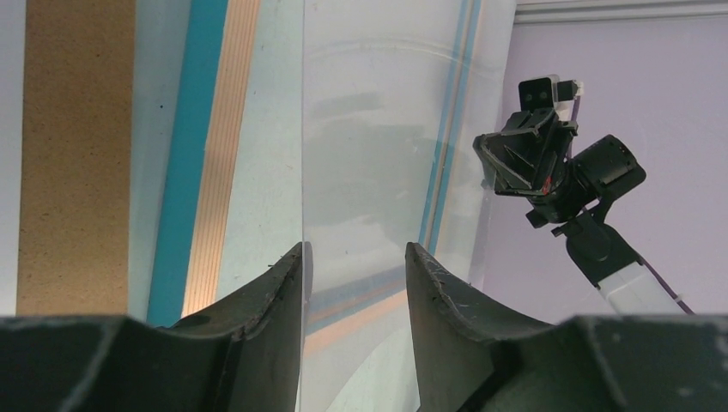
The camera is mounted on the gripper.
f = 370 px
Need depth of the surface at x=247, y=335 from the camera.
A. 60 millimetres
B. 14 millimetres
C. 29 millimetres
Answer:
A
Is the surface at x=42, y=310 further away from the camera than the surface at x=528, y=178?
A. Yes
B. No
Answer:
B
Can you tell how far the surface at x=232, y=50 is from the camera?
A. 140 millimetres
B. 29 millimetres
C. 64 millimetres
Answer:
A
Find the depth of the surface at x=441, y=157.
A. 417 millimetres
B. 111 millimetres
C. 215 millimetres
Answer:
A
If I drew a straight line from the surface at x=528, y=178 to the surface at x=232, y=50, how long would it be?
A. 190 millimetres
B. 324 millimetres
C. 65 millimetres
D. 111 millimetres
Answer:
B
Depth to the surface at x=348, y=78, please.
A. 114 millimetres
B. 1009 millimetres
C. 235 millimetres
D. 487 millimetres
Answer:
C
